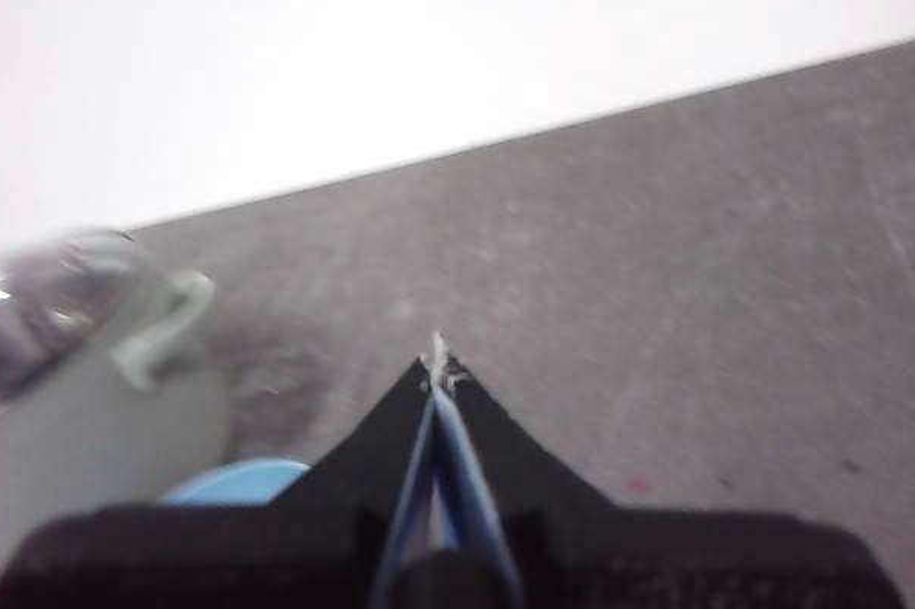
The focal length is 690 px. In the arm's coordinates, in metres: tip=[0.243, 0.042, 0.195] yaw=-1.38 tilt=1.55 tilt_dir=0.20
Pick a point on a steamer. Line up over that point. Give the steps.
Steamer: pixel (58, 409)
Where the gripper would land: below the picture
Gap right in the picture ~ -0.187 m
Gap up in the picture ~ 0.139 m
Picture right, in the arm's axes = (cos(yaw), sin(yaw)) = (cos(-1.38), sin(-1.38)) = (0.190, -0.982)
Picture up, in the arm's axes = (-sin(yaw), cos(yaw)) = (0.982, 0.190)
Move = gap right * picture right + gap up * picture up = -0.187 * (0.190, -0.982) + 0.139 * (0.982, 0.190) = (0.101, 0.210) m
Target = tip + move = (0.243, 0.042) + (0.101, 0.210) = (0.344, 0.252) m
Distance to move = sqrt(0.101**2 + 0.210**2) = 0.233 m
Lined up already (within 0.02 m)? 0.233 >= 0.02, so no
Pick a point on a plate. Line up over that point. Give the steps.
Plate: pixel (233, 482)
Where the gripper would land: below the picture
Gap right in the picture ~ -0.133 m
Gap up in the picture ~ 0.147 m
Picture right, in the arm's axes = (cos(yaw), sin(yaw)) = (cos(-1.38), sin(-1.38)) = (0.190, -0.982)
Picture up, in the arm's axes = (-sin(yaw), cos(yaw)) = (0.982, 0.190)
Move = gap right * picture right + gap up * picture up = -0.133 * (0.190, -0.982) + 0.147 * (0.982, 0.190) = (0.119, 0.159) m
Target = tip + move = (0.243, 0.042) + (0.119, 0.159) = (0.362, 0.201) m
Distance to move = sqrt(0.119**2 + 0.159**2) = 0.199 m
Lined up already (within 0.02 m)? 0.199 >= 0.02, so no
